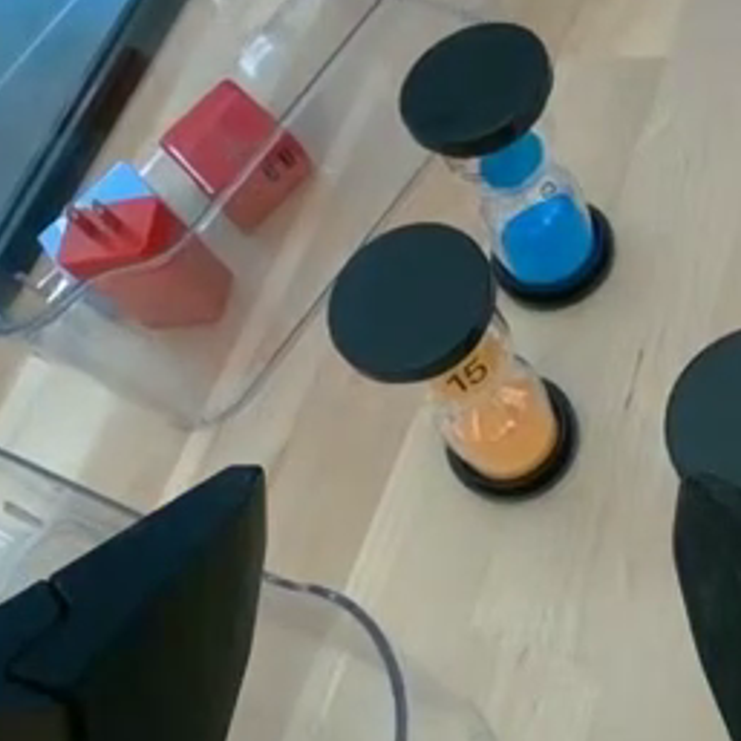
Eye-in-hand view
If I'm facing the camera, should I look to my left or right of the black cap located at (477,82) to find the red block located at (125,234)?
right
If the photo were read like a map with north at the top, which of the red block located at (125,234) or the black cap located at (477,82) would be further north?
the black cap
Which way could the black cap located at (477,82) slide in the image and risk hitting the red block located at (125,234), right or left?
left
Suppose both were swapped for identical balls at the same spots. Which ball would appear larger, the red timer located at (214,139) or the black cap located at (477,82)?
the black cap
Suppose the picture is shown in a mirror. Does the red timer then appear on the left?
no
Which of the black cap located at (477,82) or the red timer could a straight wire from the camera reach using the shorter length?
the black cap
